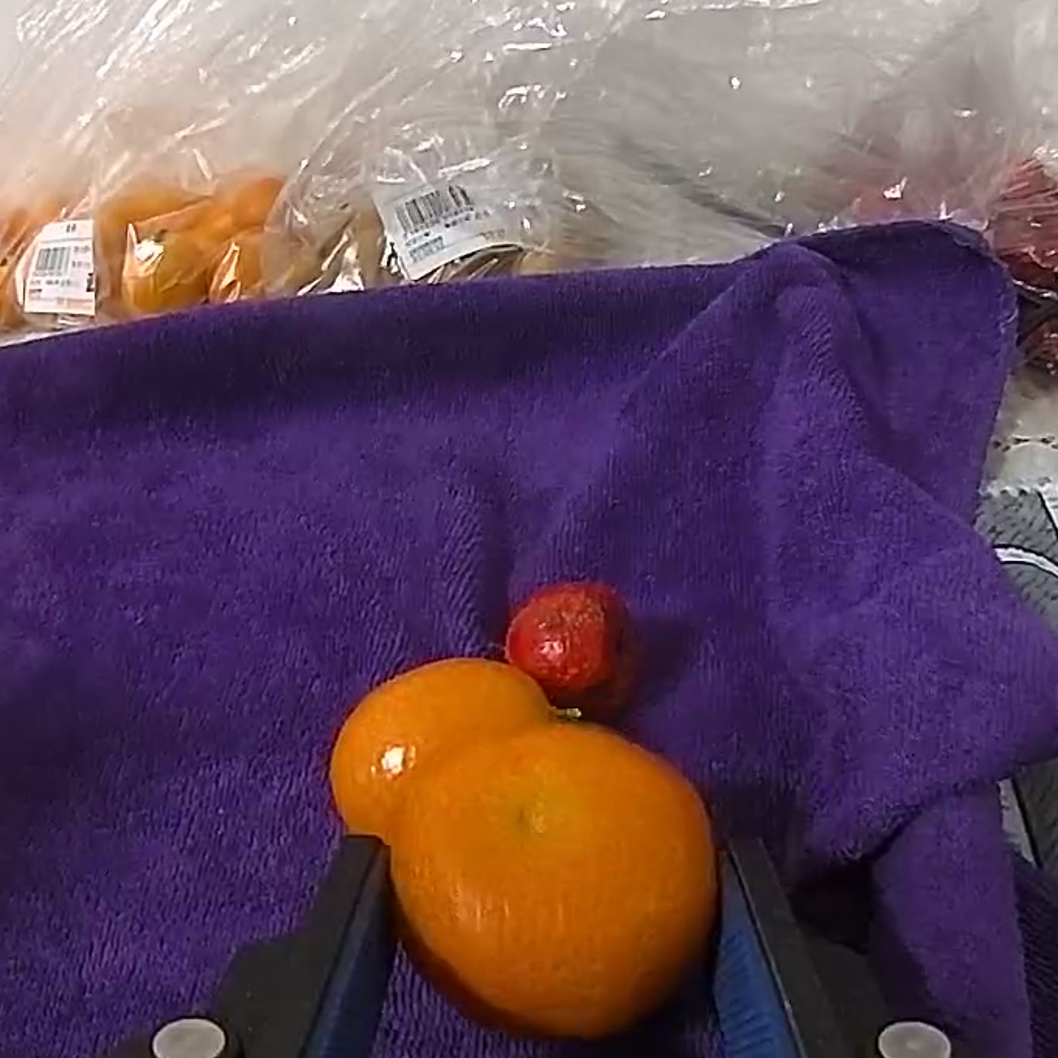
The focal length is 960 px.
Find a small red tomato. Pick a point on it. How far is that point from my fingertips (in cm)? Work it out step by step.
Where the fingertips would meet: at (559, 886), depth ~ 12.9 cm
Small red tomato: at (572, 640), depth ~ 15.9 cm
Forward = object depth - fingertip depth = 15.9 - 12.9 = 3.0 cm
Right of the fingertips ~ 0.2 cm
Down from the fingertips ~ -3.4 cm
Straight-line distance = sqrt(forward**2 + right**2 + down**2) = sqrt(3.0**2 + 0.2**2 + (-3.4)**2) = 4.5 cm
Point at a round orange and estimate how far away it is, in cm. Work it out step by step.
Location: (553, 858)
Edges: (393, 880), (715, 880)
Size in pixels = 715 - 393 = 322 px
Real size ~ 3.7 cm
Depth = focal length * real size / size in pixels = 960 * 3.7 / 322 = 11.0 cm
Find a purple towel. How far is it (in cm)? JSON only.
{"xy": [140, 556], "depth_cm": 21.8}
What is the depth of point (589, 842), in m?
0.10
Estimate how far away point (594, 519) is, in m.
0.20
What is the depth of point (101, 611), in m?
0.20
